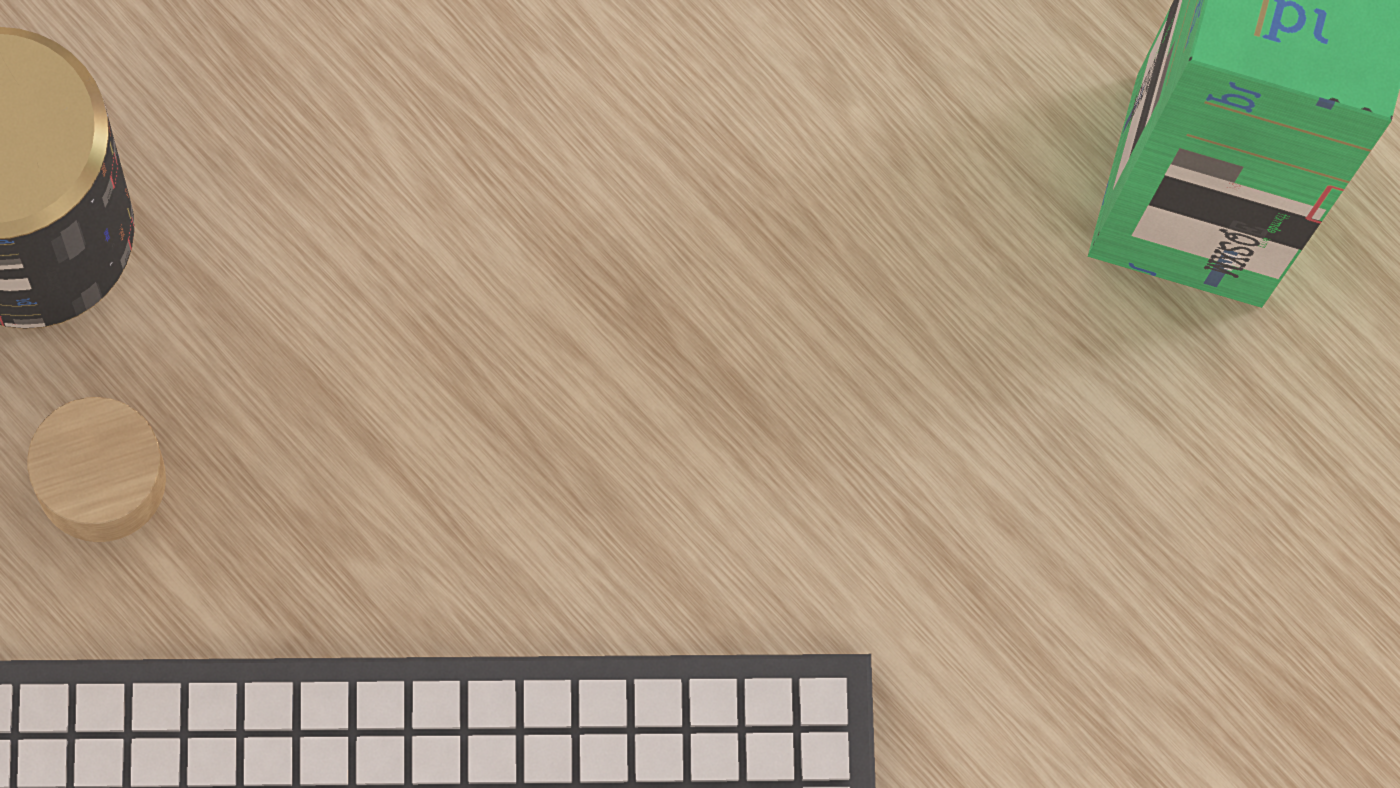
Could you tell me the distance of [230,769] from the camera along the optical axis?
1.267 metres

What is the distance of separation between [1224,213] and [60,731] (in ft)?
1.422

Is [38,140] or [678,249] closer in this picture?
[38,140]

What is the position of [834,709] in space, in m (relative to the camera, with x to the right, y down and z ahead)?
(0.046, 0.108, 1.285)

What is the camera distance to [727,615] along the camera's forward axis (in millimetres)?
1309

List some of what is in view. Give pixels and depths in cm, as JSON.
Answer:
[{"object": "cylinder", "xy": [97, 469], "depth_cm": 128.2}]

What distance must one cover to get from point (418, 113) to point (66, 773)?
27.1 centimetres

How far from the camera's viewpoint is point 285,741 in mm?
1270

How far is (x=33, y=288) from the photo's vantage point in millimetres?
1275

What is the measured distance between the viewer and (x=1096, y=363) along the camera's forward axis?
1342mm

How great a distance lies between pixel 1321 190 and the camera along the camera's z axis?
1.230 m

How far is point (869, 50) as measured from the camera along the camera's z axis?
4.494ft

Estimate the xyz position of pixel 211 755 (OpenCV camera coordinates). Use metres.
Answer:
(-0.166, 0.123, 1.268)

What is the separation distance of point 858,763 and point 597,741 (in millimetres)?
90

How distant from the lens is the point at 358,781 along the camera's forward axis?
126.8 centimetres

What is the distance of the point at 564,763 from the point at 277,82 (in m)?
0.273

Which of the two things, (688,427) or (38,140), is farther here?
(688,427)
